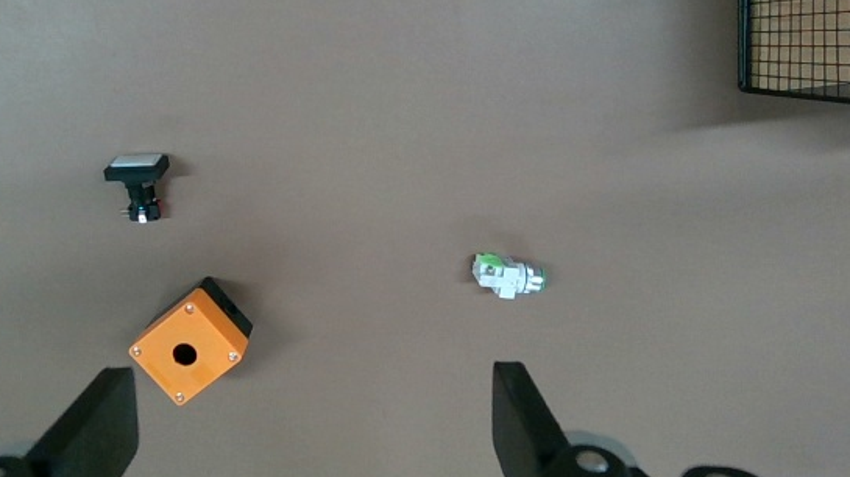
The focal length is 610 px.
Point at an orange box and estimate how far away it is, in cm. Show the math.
Location: (192, 345)
Opposite edges: (165, 310), (221, 375)
Size in the image = √((221 - 165)² + (375 - 310)²) = 86 px
True size ≈ 7.7 cm
Depth = focal length · true size / size in the image = 610 · 7.7 / 86 = 54.6 cm
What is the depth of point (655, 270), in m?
0.592
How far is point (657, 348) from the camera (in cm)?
60.6
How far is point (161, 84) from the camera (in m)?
0.561
